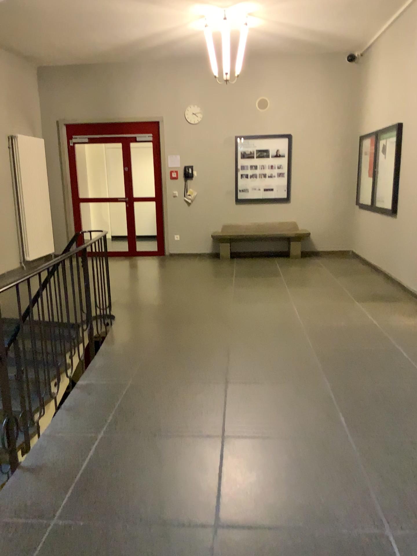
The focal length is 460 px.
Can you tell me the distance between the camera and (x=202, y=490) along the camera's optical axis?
212 cm

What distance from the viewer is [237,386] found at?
3.17 m

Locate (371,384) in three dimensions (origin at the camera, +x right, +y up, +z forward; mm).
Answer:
(1124, -772, 3158)

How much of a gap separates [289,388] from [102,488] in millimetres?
1452

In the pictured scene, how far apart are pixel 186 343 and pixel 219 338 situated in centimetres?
30

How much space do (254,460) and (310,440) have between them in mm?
367

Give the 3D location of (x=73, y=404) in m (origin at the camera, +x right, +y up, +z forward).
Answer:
(-0.87, -0.86, 2.99)

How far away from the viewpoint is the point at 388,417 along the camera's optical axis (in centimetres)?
273

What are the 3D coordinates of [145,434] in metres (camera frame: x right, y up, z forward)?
(-0.35, -0.92, 2.60)

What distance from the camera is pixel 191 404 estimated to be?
2941 millimetres

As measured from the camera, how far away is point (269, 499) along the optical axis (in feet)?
6.74

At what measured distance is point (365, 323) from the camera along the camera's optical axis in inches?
175

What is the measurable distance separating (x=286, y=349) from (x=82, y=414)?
1.76 meters

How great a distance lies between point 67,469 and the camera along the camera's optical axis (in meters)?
2.30

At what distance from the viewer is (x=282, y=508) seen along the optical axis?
2.00m

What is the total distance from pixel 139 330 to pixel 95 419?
1.62 m

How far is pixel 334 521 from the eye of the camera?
191cm
